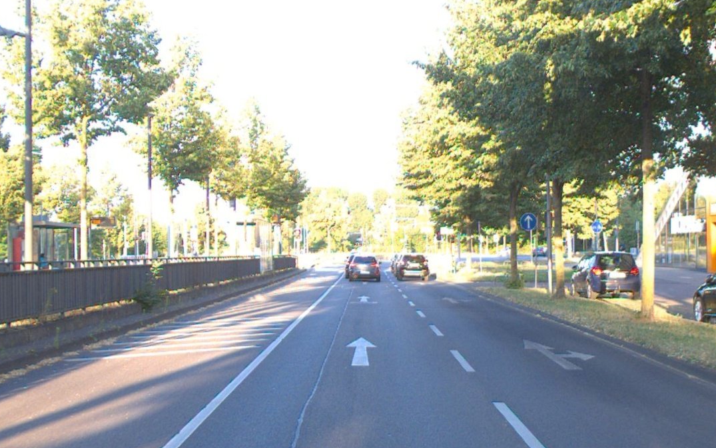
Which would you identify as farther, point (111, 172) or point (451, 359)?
point (111, 172)

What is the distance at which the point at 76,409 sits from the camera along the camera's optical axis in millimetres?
11133

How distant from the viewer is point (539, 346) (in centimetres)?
1880

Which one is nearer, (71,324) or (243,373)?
(243,373)

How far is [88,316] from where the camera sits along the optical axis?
67.8ft

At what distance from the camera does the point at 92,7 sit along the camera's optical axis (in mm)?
21704

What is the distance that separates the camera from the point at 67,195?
61.1 metres

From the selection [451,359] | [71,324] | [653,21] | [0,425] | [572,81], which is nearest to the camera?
[0,425]

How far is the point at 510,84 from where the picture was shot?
19854 mm

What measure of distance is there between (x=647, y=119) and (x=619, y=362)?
7.85 meters

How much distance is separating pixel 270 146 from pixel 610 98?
103ft

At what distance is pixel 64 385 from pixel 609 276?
1007 inches

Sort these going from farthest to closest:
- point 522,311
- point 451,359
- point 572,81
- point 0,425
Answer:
point 522,311
point 572,81
point 451,359
point 0,425

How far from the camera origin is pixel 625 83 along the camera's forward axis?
75.4ft

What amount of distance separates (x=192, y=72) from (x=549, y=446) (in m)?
25.5

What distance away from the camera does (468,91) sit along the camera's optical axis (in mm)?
22279

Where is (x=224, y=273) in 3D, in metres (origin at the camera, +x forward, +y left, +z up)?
(40.51, 4.99, -1.75)

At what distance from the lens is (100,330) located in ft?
67.5

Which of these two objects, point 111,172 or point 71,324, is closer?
point 71,324

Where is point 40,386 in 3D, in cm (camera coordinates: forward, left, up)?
(1325, 389, -190)

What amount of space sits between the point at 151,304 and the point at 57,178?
1516 inches

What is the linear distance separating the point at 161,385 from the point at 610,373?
6152 millimetres

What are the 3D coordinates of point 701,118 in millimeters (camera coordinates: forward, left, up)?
(22347, -7165, 2107)
